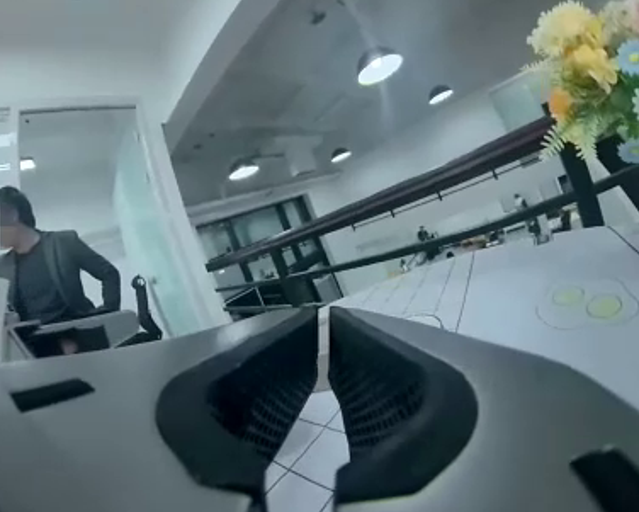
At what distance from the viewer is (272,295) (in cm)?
579.0

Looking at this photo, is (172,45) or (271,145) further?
(271,145)

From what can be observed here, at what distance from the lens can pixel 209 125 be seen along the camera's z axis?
141.61 inches

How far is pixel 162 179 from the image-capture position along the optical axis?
1.628m

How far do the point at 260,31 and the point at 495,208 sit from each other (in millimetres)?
5636

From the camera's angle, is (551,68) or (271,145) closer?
(551,68)

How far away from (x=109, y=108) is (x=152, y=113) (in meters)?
0.327

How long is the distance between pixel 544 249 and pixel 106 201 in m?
2.224

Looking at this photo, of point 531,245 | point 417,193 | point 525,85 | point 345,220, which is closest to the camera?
point 531,245

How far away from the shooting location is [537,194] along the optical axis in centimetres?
438.3

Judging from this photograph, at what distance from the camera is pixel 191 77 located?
49.92 inches

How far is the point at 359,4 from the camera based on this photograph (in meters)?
2.079

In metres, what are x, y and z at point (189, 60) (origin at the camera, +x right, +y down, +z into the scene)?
(-0.882, -1.218, 1.252)

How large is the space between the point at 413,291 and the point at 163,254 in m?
1.789

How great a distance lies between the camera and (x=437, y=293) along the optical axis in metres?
0.513

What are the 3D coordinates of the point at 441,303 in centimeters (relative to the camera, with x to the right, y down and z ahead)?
(22.6, 9.7, 46.9)

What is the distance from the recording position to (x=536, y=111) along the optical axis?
3.780 metres

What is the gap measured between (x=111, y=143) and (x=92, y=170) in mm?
247

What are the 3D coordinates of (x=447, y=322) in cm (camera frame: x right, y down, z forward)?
(20.8, 11.6, 40.7)

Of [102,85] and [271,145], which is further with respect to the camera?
[271,145]

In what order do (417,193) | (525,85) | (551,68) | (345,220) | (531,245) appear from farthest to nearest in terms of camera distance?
(525,85) > (345,220) > (417,193) > (531,245) > (551,68)

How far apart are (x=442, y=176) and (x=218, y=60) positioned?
57.54 inches

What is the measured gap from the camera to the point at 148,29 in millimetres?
1466
